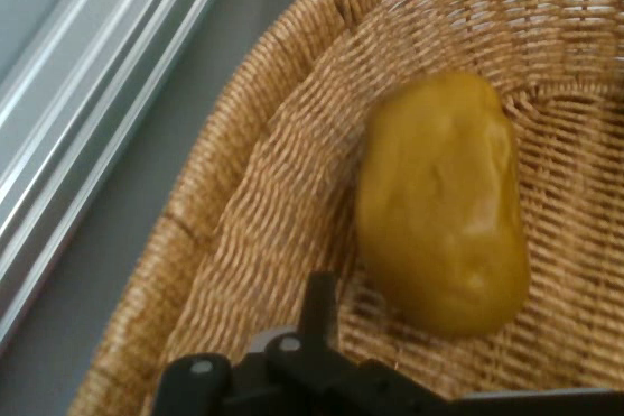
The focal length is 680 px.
Q1. What is the length of the yellow-brown potato at (444, 200) at its widest or tallest, whichever is longer? Reply in plain English.
A1. The longest measurement of the yellow-brown potato at (444, 200) is around 8.8 cm.

Q2. teleop here, will the yellow-brown potato at (444, 200) fit between the pads at 3 cm open? Return a boolean.
A2. False

